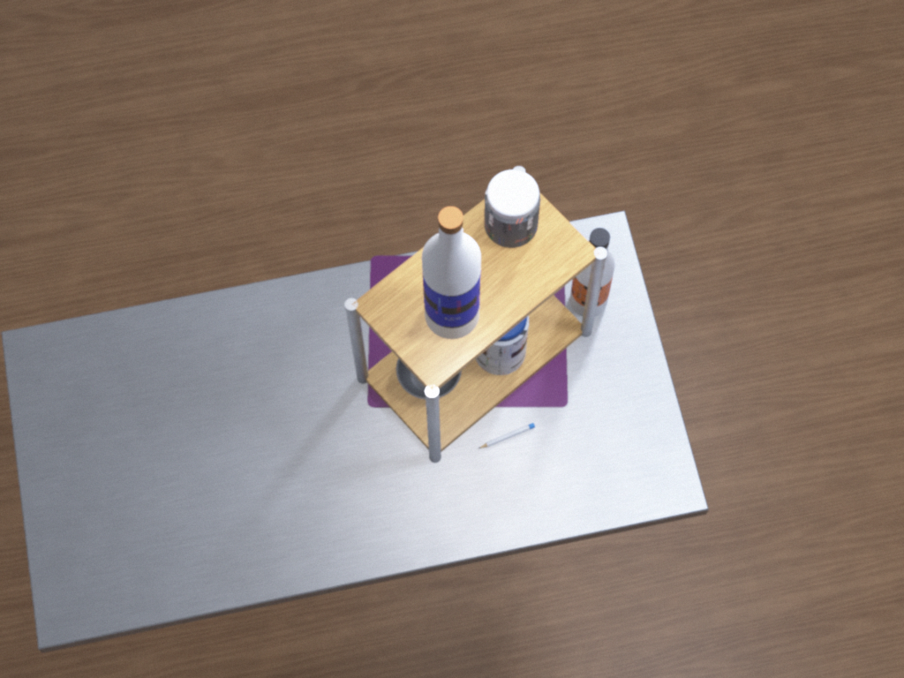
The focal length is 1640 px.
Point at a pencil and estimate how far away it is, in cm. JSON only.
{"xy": [508, 435], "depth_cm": 250.4}
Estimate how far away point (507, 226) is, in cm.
224.1
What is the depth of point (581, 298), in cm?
252.9
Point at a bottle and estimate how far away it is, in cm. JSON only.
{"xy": [451, 278], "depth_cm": 207.9}
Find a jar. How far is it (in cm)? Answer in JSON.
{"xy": [511, 208], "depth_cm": 221.8}
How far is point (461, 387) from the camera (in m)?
2.527
